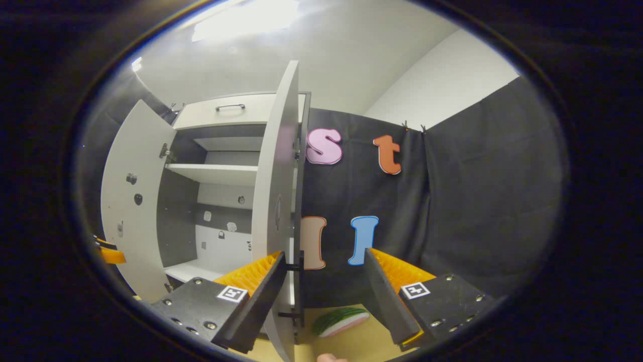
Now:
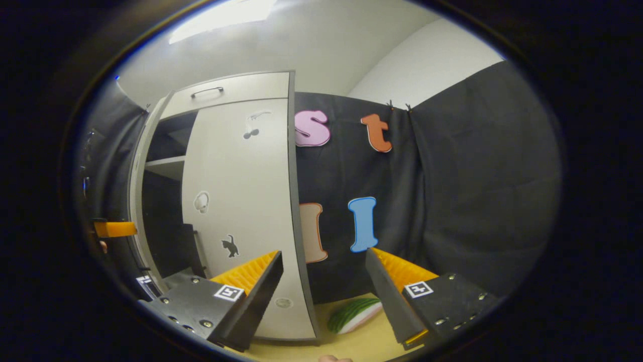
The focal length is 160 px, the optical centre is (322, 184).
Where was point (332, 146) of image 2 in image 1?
[342, 165]
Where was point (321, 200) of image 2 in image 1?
[326, 215]
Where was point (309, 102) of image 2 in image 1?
[325, 120]
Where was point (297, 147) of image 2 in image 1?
[309, 163]
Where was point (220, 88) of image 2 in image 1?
[242, 106]
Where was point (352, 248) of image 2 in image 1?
[350, 261]
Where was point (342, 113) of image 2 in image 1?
[356, 132]
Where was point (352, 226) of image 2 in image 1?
[353, 242]
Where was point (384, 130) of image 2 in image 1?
[395, 152]
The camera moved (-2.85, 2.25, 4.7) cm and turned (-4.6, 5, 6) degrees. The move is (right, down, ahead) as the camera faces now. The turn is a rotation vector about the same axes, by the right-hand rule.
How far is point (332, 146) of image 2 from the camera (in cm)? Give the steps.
In image 1: (342, 165)
Lens distortion: too large to triangulate
Depth ≈ 74.0 cm
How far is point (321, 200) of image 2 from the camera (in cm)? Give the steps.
In image 1: (326, 215)
Lens distortion: small
Corrected for the turn = (326, 215) rotated by (4.6, -5, -6) degrees = (315, 202)
Shift in x = 315 - 321 = -6 px, too small to triangulate
Depth ≈ 70.6 cm
